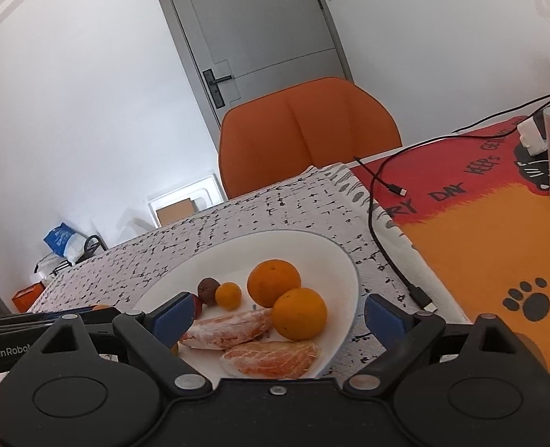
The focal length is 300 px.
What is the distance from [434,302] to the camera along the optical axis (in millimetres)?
181

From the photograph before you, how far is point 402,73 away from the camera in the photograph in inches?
39.48

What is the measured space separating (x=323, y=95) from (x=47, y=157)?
185.0cm

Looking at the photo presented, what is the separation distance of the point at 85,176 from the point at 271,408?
203.7cm

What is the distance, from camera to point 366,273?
241mm

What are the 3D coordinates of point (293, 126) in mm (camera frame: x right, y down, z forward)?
(48, -257, 763)

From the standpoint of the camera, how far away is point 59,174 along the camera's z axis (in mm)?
1599

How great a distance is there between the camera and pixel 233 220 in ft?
1.437

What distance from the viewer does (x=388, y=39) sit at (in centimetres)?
96.4

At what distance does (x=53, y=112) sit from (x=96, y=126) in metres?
0.366

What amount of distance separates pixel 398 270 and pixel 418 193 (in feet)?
0.545

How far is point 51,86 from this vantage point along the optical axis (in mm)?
1356

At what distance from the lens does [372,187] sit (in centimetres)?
35.5

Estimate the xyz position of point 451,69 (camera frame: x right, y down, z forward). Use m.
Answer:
(0.538, -0.470, 0.700)

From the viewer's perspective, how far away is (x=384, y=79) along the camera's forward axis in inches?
46.37

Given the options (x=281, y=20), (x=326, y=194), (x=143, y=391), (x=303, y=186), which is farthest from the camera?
(x=281, y=20)

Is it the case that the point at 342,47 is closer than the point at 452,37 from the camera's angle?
No

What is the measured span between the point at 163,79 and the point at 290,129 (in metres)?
1.129

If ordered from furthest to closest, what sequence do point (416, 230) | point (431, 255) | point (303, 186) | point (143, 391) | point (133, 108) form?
1. point (133, 108)
2. point (303, 186)
3. point (416, 230)
4. point (431, 255)
5. point (143, 391)

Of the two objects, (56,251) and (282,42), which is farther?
(56,251)

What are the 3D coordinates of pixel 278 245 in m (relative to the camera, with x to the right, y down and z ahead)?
(0.003, 0.020, 0.275)

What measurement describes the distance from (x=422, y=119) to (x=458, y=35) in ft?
1.474

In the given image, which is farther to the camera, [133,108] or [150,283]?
[133,108]
